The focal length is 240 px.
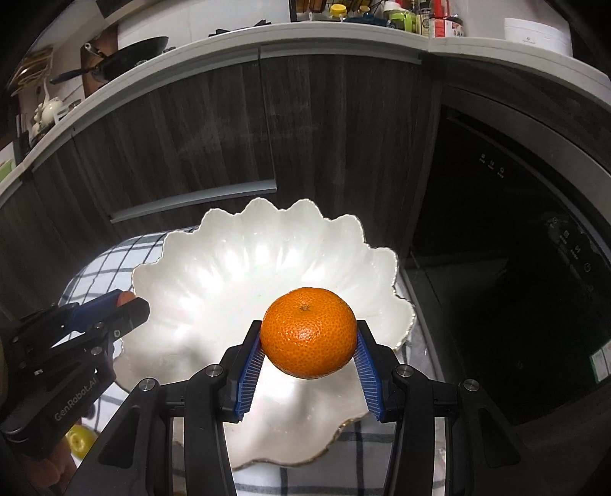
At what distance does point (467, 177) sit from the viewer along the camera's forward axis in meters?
0.378

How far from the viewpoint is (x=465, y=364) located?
438mm

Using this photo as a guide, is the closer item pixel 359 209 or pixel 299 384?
pixel 299 384

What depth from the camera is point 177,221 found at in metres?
0.623

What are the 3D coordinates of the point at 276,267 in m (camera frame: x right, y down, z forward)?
(-0.040, 0.005, 0.290)

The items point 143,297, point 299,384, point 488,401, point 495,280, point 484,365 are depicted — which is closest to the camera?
point 488,401

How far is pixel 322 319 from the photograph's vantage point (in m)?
0.097

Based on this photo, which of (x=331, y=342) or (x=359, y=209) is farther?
(x=359, y=209)

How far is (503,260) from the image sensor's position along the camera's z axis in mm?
313

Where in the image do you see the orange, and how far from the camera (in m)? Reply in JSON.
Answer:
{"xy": [308, 337], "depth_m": 0.092}

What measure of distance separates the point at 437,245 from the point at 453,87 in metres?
0.405

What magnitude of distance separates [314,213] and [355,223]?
55 mm

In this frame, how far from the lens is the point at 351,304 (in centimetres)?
23.3

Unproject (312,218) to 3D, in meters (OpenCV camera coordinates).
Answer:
(0.004, -0.053, 0.273)

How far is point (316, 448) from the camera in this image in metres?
0.109

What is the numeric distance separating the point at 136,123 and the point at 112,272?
0.382 metres

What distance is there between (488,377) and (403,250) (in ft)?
1.715

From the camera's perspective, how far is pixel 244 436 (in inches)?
5.82
